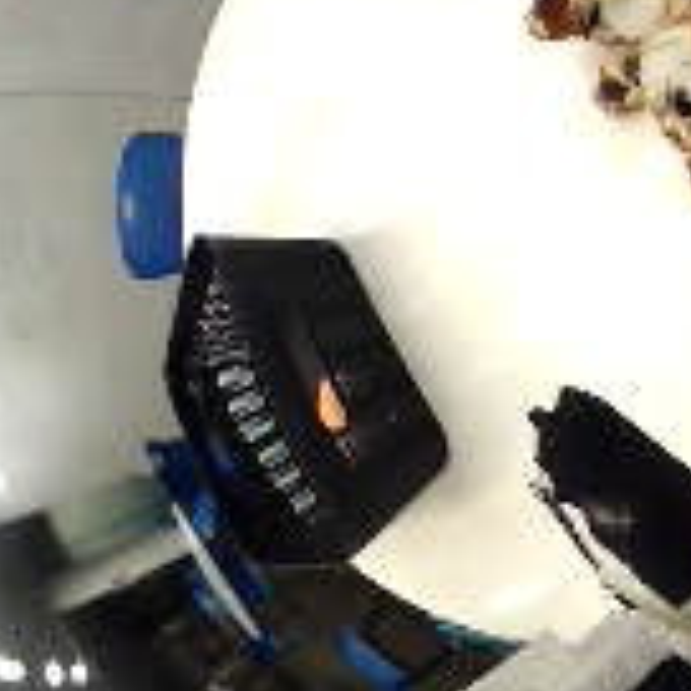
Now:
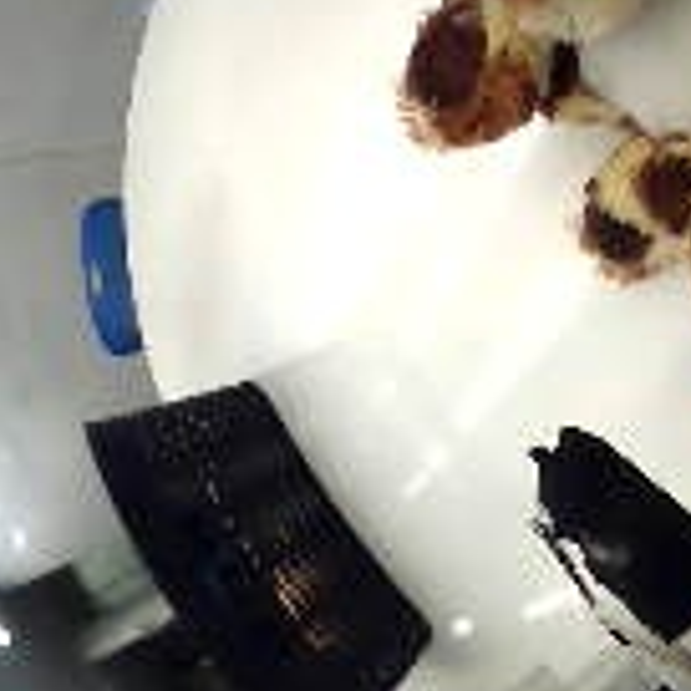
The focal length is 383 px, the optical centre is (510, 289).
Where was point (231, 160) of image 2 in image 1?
[346, 72]
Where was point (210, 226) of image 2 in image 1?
[312, 123]
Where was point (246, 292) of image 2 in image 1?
[343, 167]
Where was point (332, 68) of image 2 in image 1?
[449, 16]
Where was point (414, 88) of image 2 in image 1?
[538, 13]
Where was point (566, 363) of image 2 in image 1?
[582, 172]
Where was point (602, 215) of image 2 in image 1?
[605, 81]
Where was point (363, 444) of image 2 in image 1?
[430, 263]
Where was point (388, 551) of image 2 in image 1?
[429, 363]
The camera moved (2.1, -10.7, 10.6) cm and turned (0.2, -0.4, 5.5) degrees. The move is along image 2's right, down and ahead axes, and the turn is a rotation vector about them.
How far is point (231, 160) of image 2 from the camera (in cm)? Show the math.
Match in image 1: (346, 72)
Lens distortion: too large to triangulate
Depth by eye ~ 23.6 cm
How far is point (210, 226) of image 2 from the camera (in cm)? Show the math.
Match in image 1: (312, 123)
Lens distortion: too large to triangulate
Depth by eye ~ 27.1 cm
